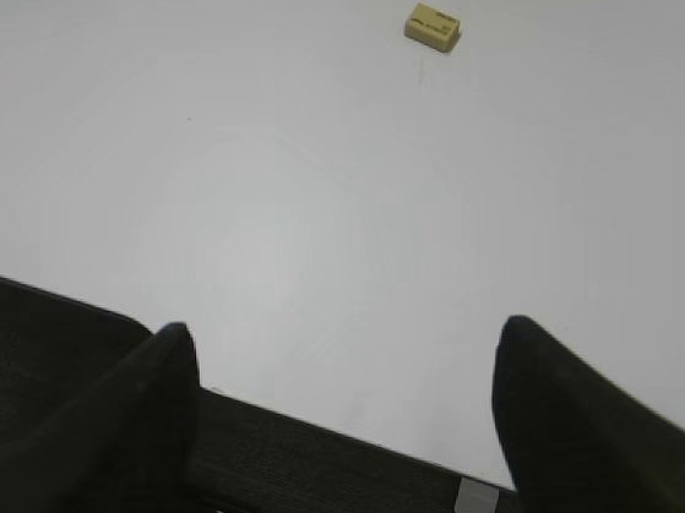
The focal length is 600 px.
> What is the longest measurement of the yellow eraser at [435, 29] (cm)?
3.5 cm.
